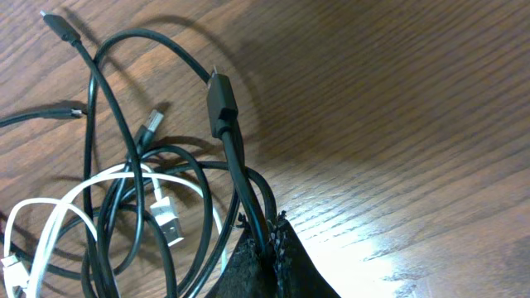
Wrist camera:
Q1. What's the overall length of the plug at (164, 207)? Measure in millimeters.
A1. 29 millimeters

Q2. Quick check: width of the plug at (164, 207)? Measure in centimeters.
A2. 1.4 centimeters

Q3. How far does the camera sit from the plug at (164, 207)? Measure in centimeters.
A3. 17.2 centimeters

